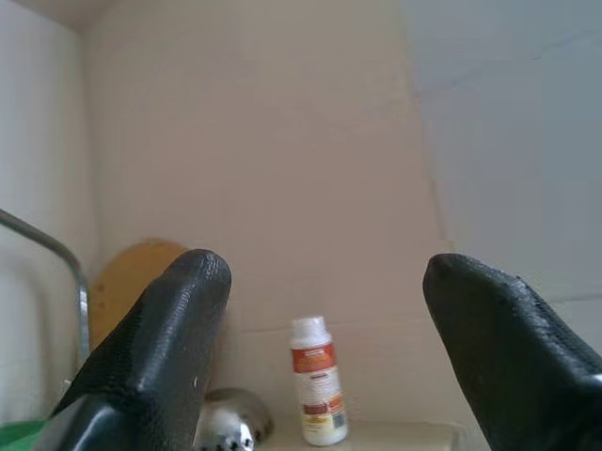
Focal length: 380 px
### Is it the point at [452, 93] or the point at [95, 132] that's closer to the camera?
point at [452, 93]

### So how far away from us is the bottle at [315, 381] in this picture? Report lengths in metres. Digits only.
0.416

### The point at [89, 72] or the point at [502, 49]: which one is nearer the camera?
point at [502, 49]

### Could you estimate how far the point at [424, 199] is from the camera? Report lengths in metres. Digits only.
0.434

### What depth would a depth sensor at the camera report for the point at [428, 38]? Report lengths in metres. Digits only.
0.443

